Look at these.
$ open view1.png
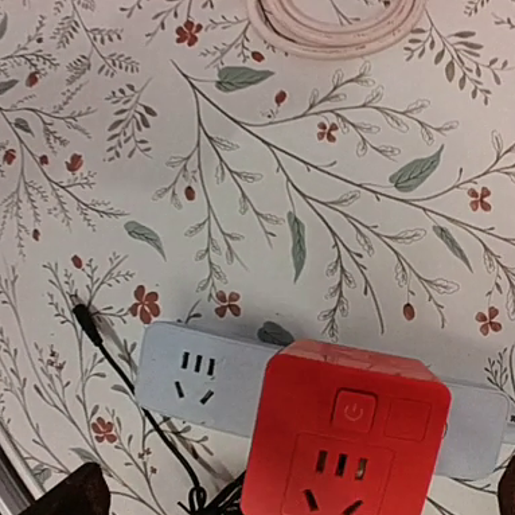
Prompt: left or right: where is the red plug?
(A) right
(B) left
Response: A

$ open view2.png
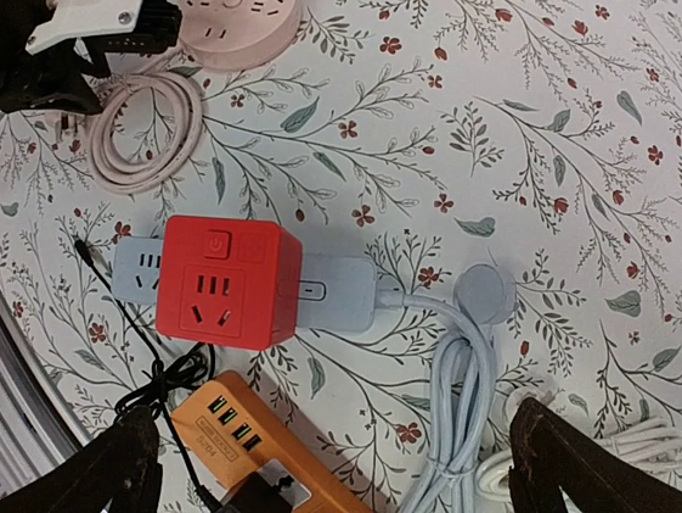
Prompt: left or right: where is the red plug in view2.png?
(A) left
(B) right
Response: A

